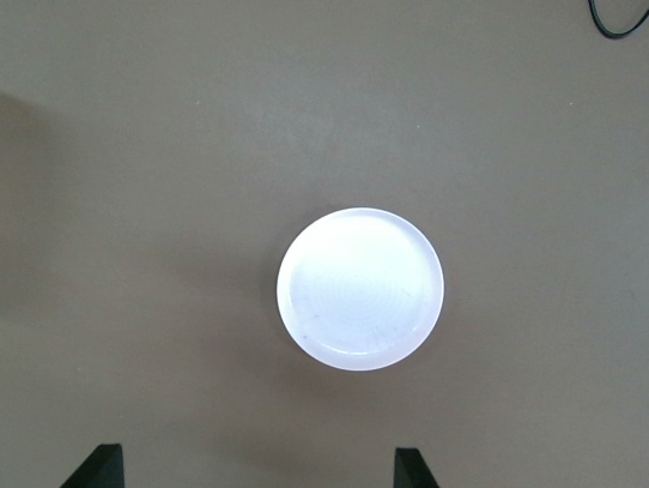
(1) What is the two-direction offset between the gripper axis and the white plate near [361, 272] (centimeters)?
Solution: 9.1 cm to the right, 3.6 cm up
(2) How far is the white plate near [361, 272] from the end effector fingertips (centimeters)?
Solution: 38.4 cm
